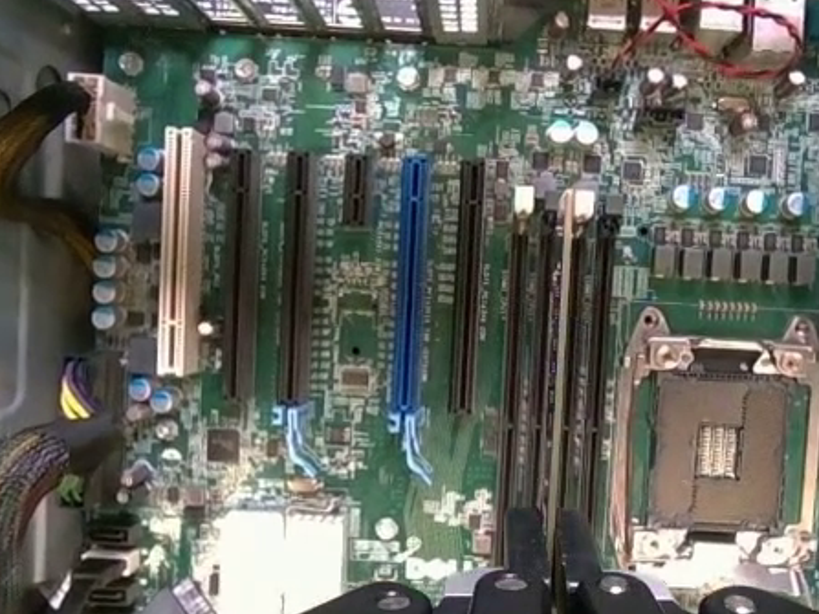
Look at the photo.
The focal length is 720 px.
In a selfie-style mirrored version of this photo, is the ram on the right side? -> no
If you counted objects on each side of the photo's vertical midline, which side's count, left or right, would include the empty processor socket? -> right
With y measured upward from the image's bottom edge, is the y of the empty processor socket less than the y of the ram? -> yes
Suppose a bug flipped the camera feed horizontally. Would the ram then show up to the left or right of the empty processor socket? -> right
